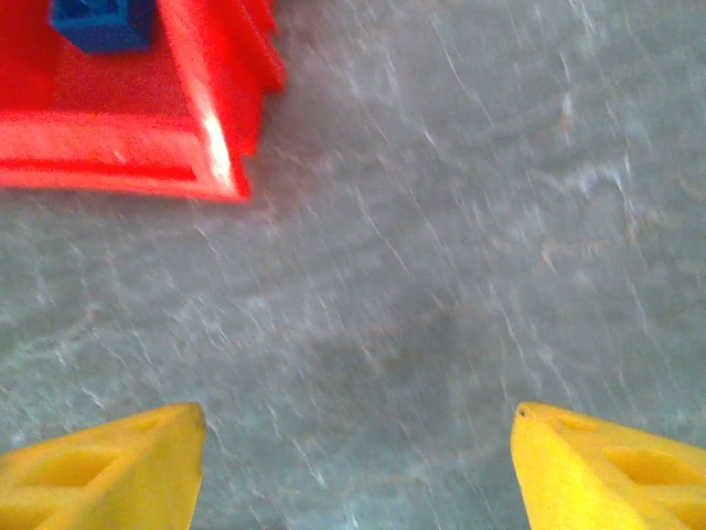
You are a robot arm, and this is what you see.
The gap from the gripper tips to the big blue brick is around 18.3 centimeters.
